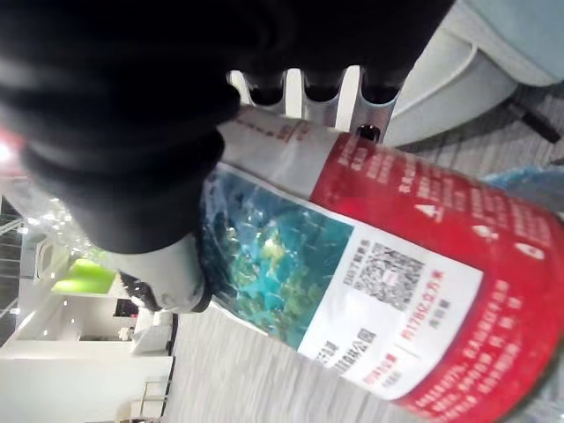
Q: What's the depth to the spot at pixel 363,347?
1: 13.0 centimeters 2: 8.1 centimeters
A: 2
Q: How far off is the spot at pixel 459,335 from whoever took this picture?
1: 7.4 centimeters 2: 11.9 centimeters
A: 1
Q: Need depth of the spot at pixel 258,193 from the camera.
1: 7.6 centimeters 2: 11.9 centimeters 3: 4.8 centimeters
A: 1
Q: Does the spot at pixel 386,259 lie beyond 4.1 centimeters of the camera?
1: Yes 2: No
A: 1
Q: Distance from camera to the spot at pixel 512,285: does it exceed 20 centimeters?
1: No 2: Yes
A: 1
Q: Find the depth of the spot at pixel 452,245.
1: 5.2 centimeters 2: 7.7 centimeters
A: 2
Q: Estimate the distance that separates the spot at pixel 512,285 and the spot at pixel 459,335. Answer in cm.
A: 1.9 centimeters
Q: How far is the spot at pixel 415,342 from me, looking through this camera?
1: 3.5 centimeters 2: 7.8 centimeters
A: 2
